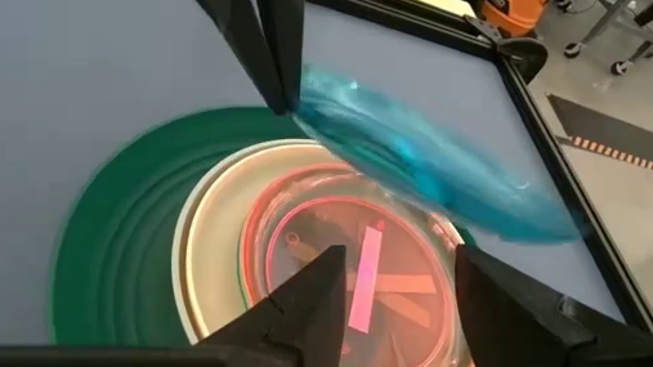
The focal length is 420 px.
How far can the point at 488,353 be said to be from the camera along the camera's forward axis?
82 mm

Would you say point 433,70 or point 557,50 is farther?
point 557,50

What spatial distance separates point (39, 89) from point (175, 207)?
0.528 feet

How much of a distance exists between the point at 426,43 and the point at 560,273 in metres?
0.353

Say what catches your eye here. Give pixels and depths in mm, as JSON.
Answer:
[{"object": "small translucent pink plate", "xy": [357, 296], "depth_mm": 241}, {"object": "cream plate", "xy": [209, 276], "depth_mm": 201}]

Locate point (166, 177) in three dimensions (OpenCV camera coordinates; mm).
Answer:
(-88, -3, 239)

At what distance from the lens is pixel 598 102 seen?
2880mm

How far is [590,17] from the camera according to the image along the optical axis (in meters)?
3.902

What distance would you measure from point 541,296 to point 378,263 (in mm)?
193

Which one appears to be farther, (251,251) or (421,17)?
(421,17)

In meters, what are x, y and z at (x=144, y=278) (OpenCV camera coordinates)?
(-0.085, 0.045, 0.201)

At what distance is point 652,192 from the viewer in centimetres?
235.3

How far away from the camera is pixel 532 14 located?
9.192ft

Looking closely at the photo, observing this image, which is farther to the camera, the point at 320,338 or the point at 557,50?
the point at 557,50

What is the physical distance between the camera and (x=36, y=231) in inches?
9.57

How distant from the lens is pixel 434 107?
0.472 metres

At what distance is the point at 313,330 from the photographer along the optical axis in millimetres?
65

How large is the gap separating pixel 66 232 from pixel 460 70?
50.2 cm
